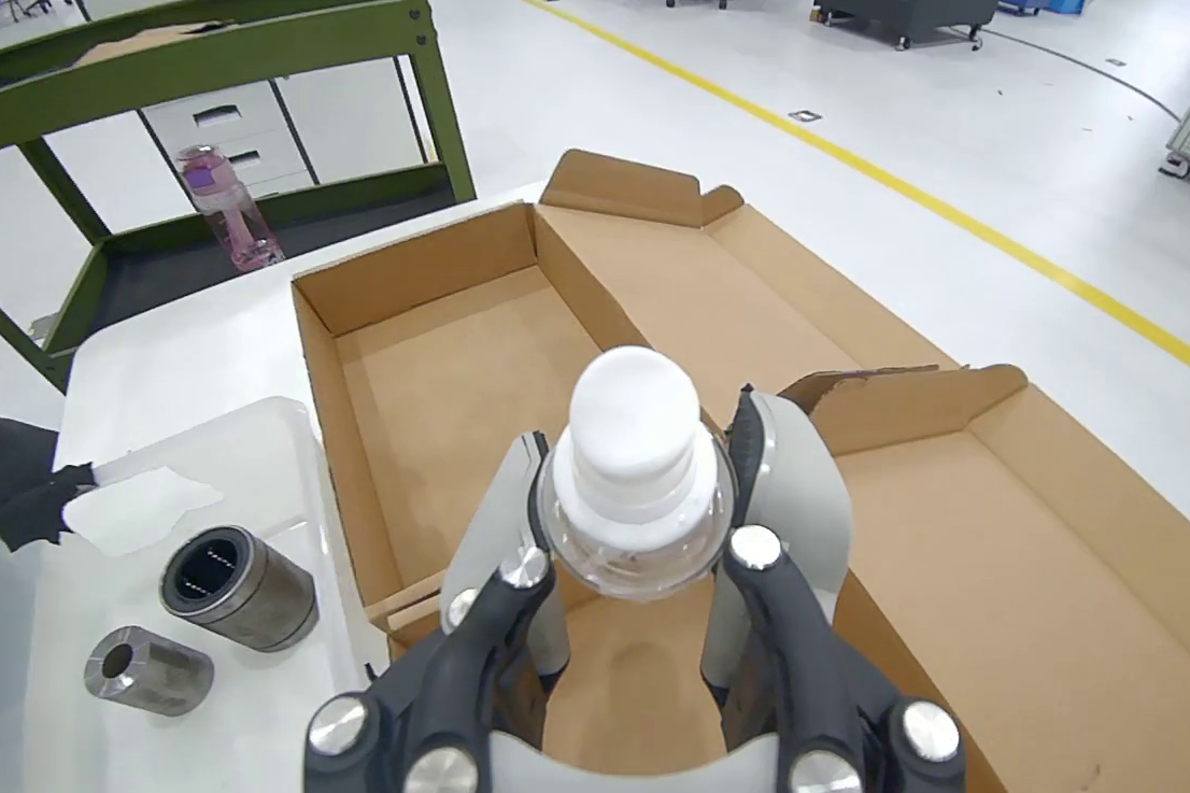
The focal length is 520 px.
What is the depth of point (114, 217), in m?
1.897
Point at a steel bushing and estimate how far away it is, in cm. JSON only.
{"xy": [147, 669], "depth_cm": 25.3}
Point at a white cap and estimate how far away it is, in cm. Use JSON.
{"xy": [637, 458], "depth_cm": 7.6}
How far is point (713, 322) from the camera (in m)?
0.407
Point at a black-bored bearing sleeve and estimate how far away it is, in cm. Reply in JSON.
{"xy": [239, 590], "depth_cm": 25.7}
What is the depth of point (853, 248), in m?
1.615
